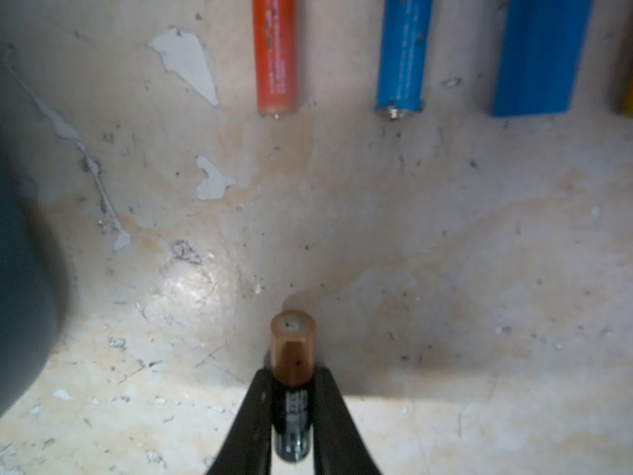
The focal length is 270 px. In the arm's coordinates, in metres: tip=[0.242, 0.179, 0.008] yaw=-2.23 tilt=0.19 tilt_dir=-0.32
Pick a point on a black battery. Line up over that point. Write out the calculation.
Black battery: at (293, 358)
Where the gripper would land: (282, 385)
Gap right in the picture ≈ 0.004 m
Gap up in the picture ≈ 0.021 m
Picture right, in the arm's axes = (cos(yaw), sin(yaw)) = (cos(-2.23), sin(-2.23)) = (-0.612, -0.790)
Picture up, in the arm's axes = (-sin(yaw), cos(yaw)) = (0.790, -0.612)
Move = gap right × picture right + gap up × picture up = 0.004 × (-0.612, -0.790) + 0.021 × (0.790, -0.612) = (0.014, -0.016) m
New position = tip + move = (0.242, 0.179) + (0.014, -0.016) = (0.256, 0.163) m
Length of the move = √(0.014² + (-0.016)²) = 0.021 m
Lined up to begin with (within 0.02 m)? 0.021 ≥ 0.02, so no
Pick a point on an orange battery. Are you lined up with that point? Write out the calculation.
Orange battery: at (275, 61)
Where the gripper would land: (282, 385)
Gap right in the picture ≈ -0.001 m
Gap up in the picture ≈ 0.093 m
Picture right, in the arm's axes = (cos(yaw), sin(yaw)) = (cos(-2.23), sin(-2.23)) = (-0.612, -0.790)
Picture up, in the arm's axes = (-sin(yaw), cos(yaw)) = (0.790, -0.612)
Move = gap right × picture right + gap up × picture up = -0.001 × (-0.612, -0.790) + 0.093 × (0.790, -0.612) = (0.074, -0.056) m
New position = tip + move = (0.242, 0.179) + (0.074, -0.056) = (0.316, 0.123) m
Length of the move = √(0.074² + (-0.056)²) = 0.093 m
Lined up (within 0.02 m)? 0.093 ≥ 0.02, so no
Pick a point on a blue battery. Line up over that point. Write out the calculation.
Blue battery: at (402, 57)
Where the gripper would land: (282, 385)
Gap right in the picture ≈ 0.027 m
Gap up in the picture ≈ 0.093 m
Picture right, in the arm's axes = (cos(yaw), sin(yaw)) = (cos(-2.23), sin(-2.23)) = (-0.612, -0.790)
Picture up, in the arm's axes = (-sin(yaw), cos(yaw)) = (0.790, -0.612)
Move = gap right × picture right + gap up × picture up = 0.027 × (-0.612, -0.790) + 0.093 × (0.790, -0.612) = (0.057, -0.078) m
New position = tip + move = (0.242, 0.179) + (0.057, -0.078) = (0.299, 0.101) m
Length of the move = √(0.057² + (-0.078)²) = 0.097 m
Lined up to begin with (within 0.02 m)? 0.097 ≥ 0.02, so no
